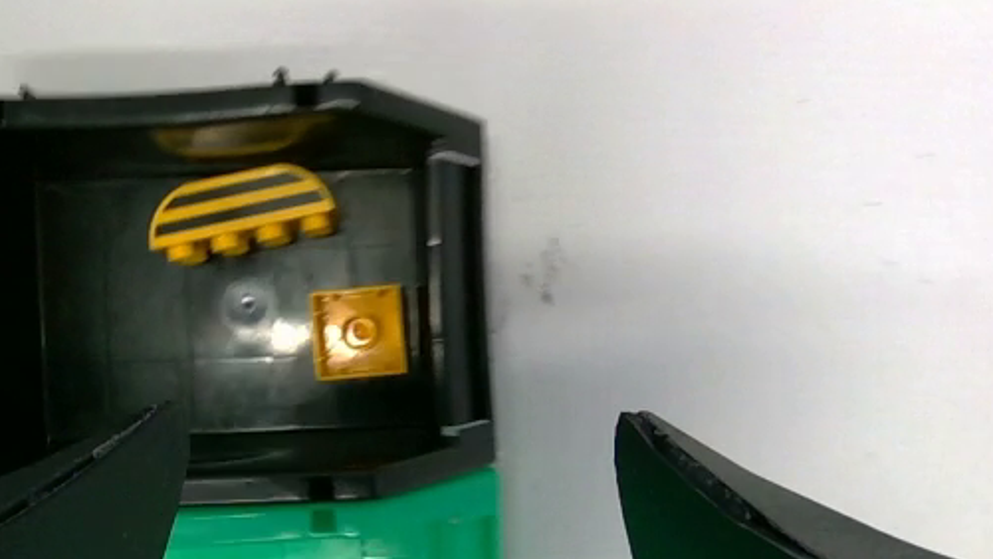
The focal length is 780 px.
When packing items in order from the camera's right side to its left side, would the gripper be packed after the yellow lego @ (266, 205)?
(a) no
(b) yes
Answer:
a
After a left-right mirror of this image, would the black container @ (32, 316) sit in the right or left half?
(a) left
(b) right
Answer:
b
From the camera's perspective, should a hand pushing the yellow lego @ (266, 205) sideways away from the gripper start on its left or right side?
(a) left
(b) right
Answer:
b
